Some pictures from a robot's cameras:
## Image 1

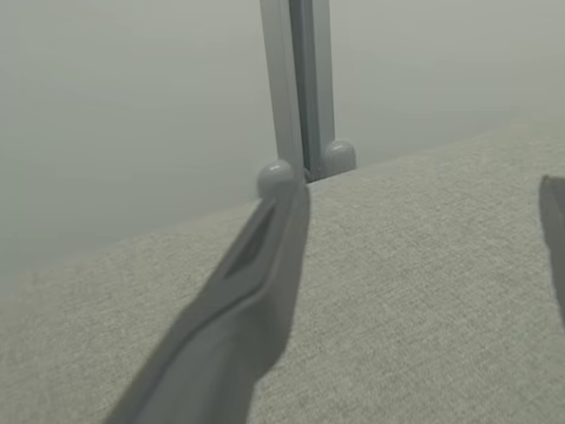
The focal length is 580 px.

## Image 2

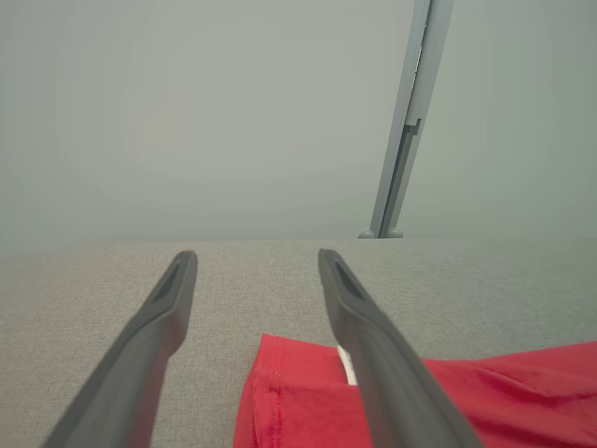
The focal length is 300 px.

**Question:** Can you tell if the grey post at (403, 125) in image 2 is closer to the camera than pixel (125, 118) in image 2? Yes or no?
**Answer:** No.

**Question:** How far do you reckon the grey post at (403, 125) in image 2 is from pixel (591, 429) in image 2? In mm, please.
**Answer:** 601

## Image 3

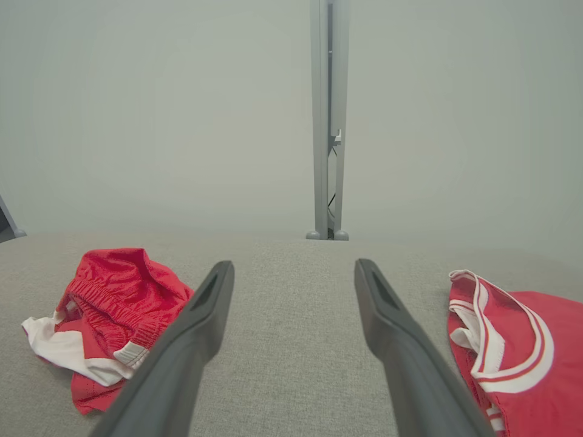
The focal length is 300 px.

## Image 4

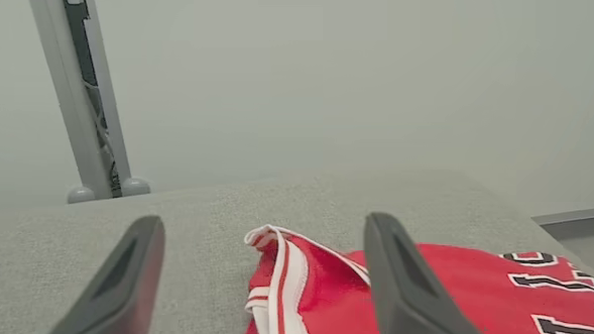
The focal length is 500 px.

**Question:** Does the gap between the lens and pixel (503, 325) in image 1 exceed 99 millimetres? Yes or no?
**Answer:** Yes.

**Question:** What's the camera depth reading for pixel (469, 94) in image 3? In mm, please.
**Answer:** 624

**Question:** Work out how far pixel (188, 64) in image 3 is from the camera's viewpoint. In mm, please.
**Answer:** 685

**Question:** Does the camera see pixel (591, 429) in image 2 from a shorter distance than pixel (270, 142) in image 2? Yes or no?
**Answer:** Yes.

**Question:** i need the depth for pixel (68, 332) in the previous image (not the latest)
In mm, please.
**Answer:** 269

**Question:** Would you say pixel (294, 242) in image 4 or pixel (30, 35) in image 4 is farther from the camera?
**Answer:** pixel (30, 35) in image 4

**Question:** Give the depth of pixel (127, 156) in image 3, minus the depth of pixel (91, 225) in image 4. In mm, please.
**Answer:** 425

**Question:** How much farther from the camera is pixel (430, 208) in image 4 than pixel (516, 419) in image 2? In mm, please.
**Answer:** 208

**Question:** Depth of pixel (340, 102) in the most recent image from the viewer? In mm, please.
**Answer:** 719

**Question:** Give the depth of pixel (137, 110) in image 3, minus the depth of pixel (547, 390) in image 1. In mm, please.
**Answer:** 571

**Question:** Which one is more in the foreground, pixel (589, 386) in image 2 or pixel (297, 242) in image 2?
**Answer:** pixel (589, 386) in image 2

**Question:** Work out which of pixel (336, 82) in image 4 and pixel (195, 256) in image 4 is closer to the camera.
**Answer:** pixel (195, 256) in image 4

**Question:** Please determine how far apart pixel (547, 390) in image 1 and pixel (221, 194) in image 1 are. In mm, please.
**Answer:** 469

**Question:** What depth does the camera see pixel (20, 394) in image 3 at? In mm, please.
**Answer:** 256

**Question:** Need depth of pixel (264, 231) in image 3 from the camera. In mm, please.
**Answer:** 828

